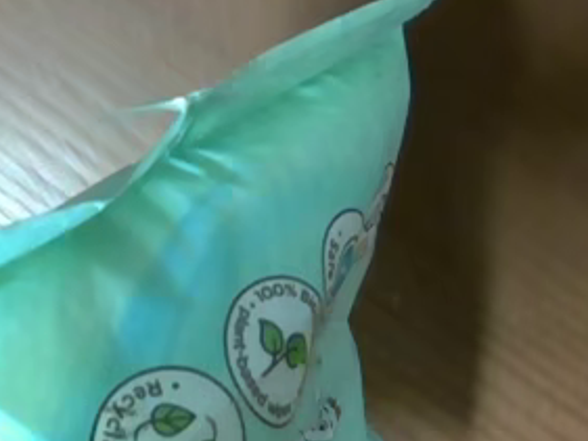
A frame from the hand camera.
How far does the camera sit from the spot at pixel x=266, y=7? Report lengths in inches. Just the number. 5.3
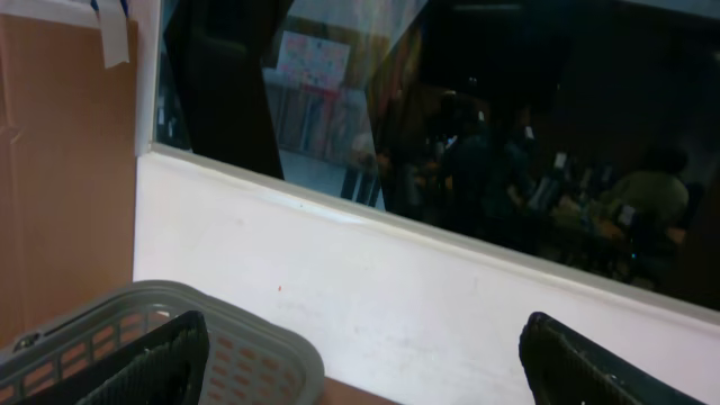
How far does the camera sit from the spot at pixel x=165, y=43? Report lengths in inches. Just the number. 27.5
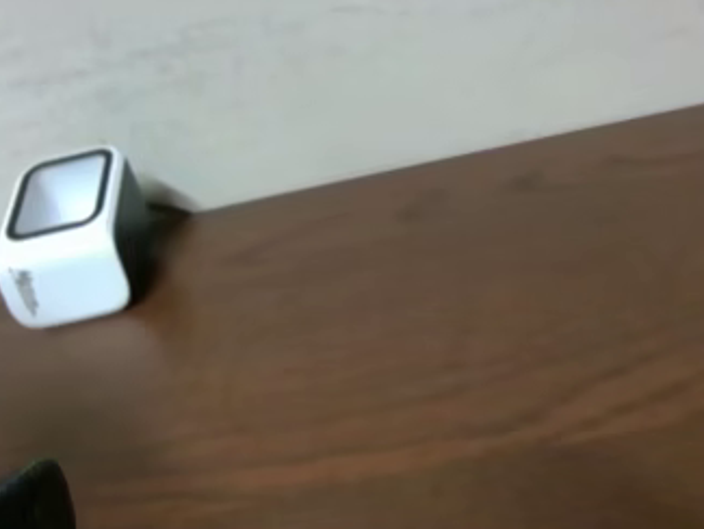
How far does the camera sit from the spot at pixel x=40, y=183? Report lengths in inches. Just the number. 21.5
